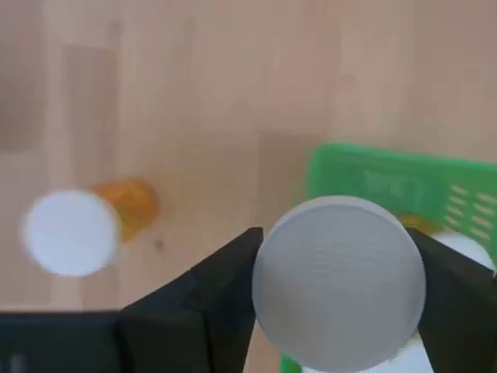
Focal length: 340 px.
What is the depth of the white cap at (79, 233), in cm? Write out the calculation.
Physical size ≈ 4.7 cm
Edge pixels: (22, 233), (119, 233)
Size in the image = 119 - 22 = 97 px
Depth = focal length · physical size / size in the image = 340 · 4.7 / 97 = 16.5 cm
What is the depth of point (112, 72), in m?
0.217
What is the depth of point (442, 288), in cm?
7.2
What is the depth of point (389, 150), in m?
0.227
